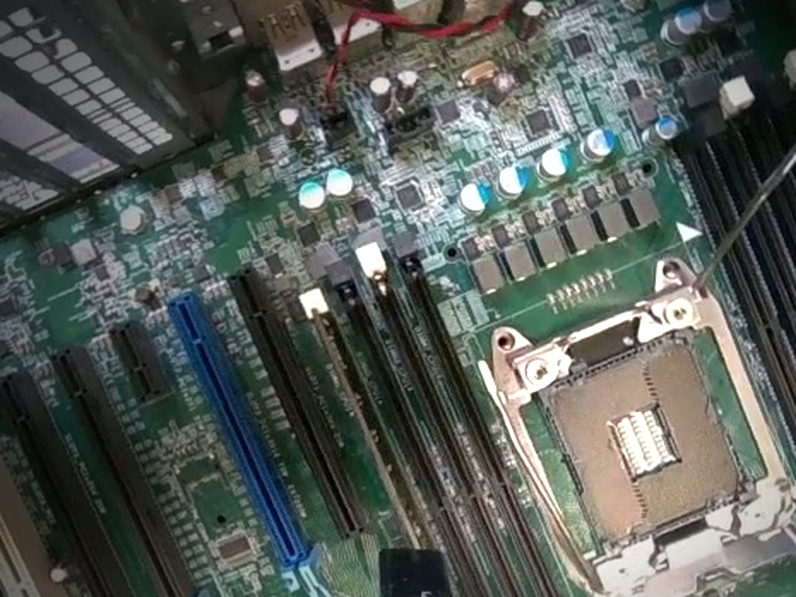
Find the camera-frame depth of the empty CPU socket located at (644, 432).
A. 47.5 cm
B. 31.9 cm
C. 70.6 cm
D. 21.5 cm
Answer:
D
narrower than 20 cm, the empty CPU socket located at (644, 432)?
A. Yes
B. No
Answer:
A
